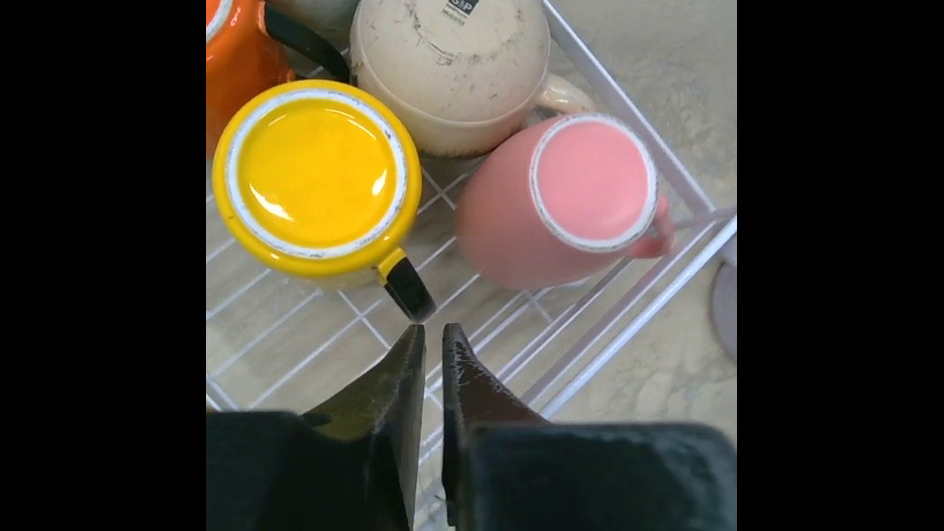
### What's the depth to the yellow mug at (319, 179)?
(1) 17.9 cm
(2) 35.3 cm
1

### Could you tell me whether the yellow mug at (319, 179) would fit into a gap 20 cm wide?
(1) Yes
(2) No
1

